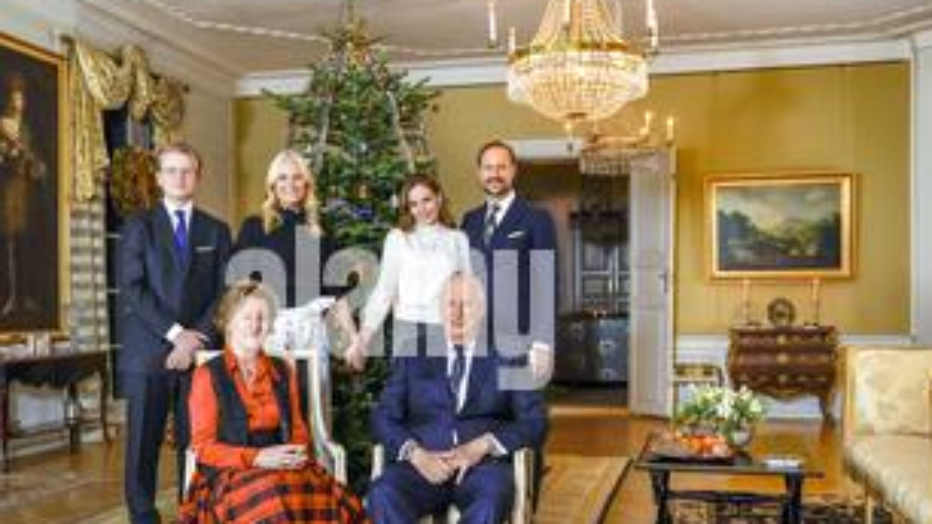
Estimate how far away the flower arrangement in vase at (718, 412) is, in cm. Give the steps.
Opposite edges: (674, 414), (763, 414)
Actual size ≈ 36.7 cm
Size in pixels = 763 - 674 = 89 px
Focal length ≈ 1030 px
Depth = focal length · actual size / size in pixels = 1030 · 36.7 / 89 = 424.7 cm
